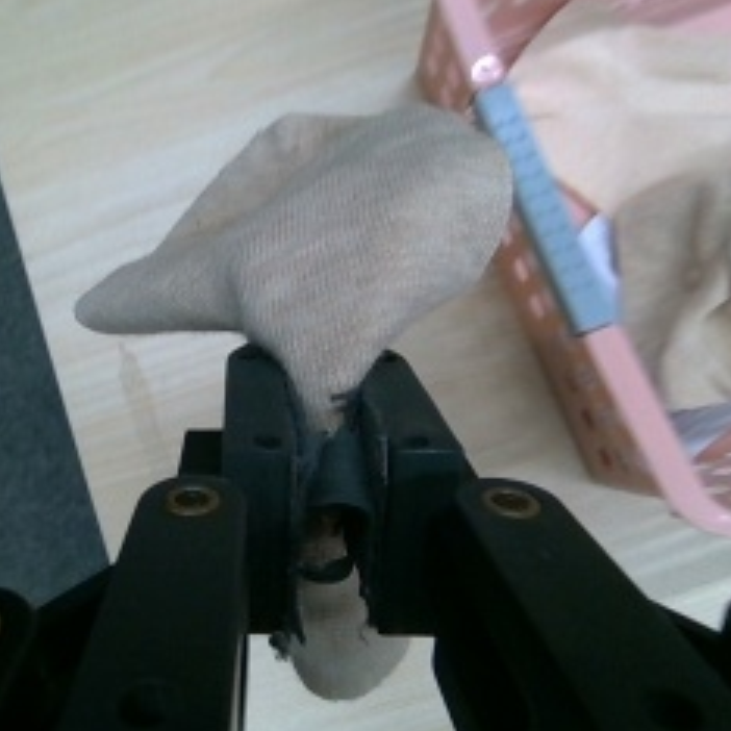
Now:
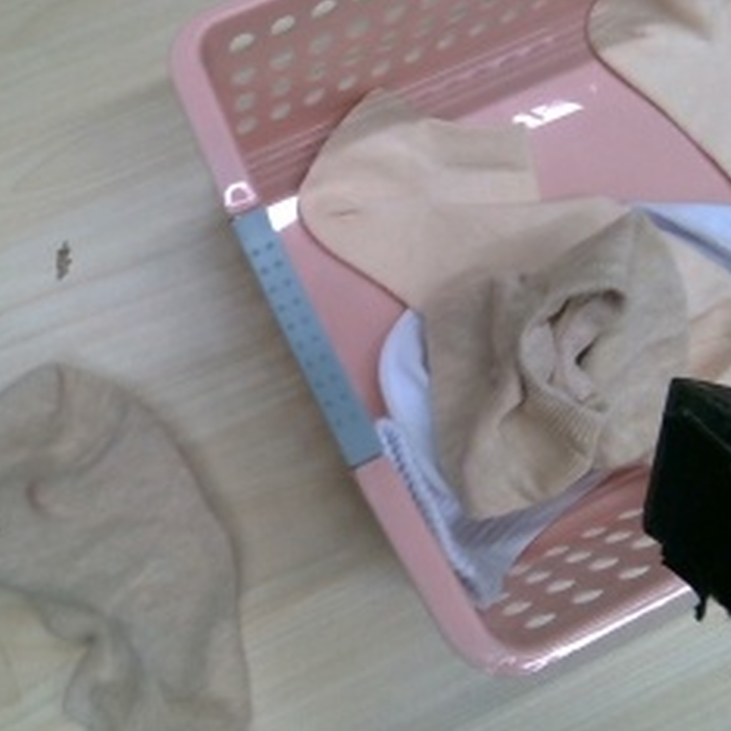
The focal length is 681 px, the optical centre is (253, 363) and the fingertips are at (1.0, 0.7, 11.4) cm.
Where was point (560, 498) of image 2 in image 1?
out of view
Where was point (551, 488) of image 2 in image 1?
out of view
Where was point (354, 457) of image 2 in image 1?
[587, 323]
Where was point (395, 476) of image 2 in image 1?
[625, 344]
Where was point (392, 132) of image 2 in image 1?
[596, 37]
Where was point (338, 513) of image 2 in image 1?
[512, 405]
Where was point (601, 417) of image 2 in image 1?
out of view
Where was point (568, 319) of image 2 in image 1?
out of view
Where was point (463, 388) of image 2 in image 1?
[657, 291]
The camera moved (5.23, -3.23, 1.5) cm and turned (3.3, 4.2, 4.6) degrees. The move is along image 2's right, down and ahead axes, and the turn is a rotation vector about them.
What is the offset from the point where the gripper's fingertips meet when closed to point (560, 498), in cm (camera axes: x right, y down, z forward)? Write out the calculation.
Same point in image 1: out of view, so can't triangulate
Depth ≈ 25.0 cm
Right of the camera = (x − centre x) × depth ÷ focal length = (560 − 253) × 25.0 ÷ 681 = 11.3 cm
Down from the camera = (y − centre y) × depth ÷ focal length = (498 − 363) × 25.0 ÷ 681 = 5.0 cm
Offset = (right, down, depth) − fingertips = (11.3, 5.0, 25.0) − (1.0, 0.7, 11.4) = (10.3, 4.3, 13.6) cm
Between the fingers? no
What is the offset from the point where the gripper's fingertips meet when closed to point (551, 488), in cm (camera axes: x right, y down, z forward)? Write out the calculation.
Same point in image 1: out of view, so can't triangulate
Depth ≈ 21.6 cm
Right of the camera = (x − centre x) × depth ÷ focal length = (551 − 253) × 21.6 ÷ 681 = 9.5 cm
Down from the camera = (y − centre y) × depth ÷ focal length = (488 − 363) × 21.6 ÷ 681 = 4.0 cm
Offset = (right, down, depth) − fingertips = (9.5, 4.0, 21.6) − (1.0, 0.7, 11.4) = (8.5, 3.3, 10.2) cm
Between the fingers? no
